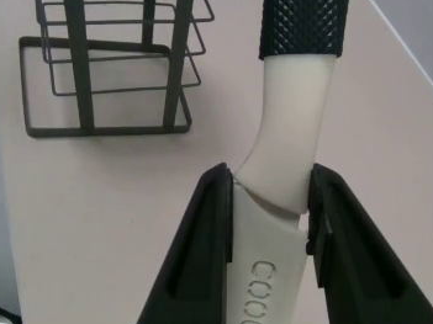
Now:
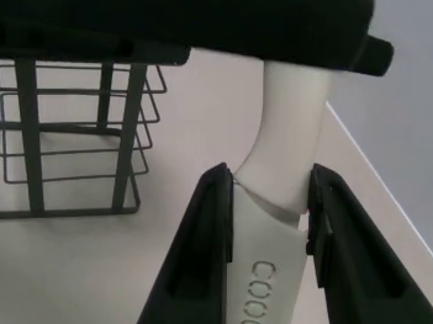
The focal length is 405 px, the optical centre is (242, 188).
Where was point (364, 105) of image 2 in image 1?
[429, 20]
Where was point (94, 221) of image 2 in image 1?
[145, 140]
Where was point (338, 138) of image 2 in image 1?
[400, 56]
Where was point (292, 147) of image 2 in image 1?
moved
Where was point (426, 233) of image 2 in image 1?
out of view
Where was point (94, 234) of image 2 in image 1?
[146, 153]
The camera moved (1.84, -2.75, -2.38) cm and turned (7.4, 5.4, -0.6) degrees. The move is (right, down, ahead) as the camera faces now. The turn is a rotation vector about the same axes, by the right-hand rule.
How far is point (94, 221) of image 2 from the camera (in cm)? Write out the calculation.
Match in image 1: (145, 140)
Lens distortion: small
Without the rotation = (145, 140) rotated by (-7.4, -5.4, 0.6) degrees = (105, 191)
Disparity in y = 191 - 221 = -30 px
Pixels from centre = 191 - 188 = 3 px
Depth = (focal length · move down - pixels from centre · move ahead) / disparity = (405 · (-2.75) - 3 · (-2.38)) / (-30) = (-1113.75 - (-7.14)) / (-30) = -1106.61 / (-30) = 36.9 cm
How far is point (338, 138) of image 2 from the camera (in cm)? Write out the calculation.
Match in image 1: (400, 56)
Lens distortion: small
Without the rotation = (400, 56) rotated by (-7.4, -5.4, 0.6) degrees = (354, 116)
Disparity in y = 116 - 138 = -22 px
Pixels from centre = 116 - 188 = -72 px
Depth = (focal length · move down - pixels from centre · move ahead) / disparity = (405 · (-2.75) - (-72) · (-2.38)) / (-22) = (-1113.75 - 171.36) / (-22) = -1285.11 / (-22) = 58.4 cm
